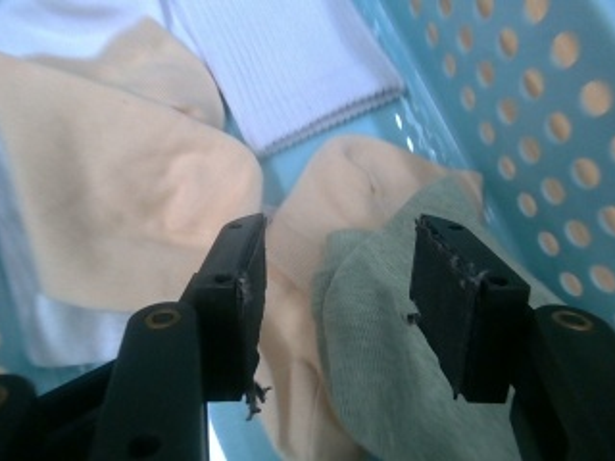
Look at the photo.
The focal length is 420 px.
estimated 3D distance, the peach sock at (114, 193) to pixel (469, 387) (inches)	5.3
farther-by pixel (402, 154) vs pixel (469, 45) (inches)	1.0
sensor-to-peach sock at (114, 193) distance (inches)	6.0
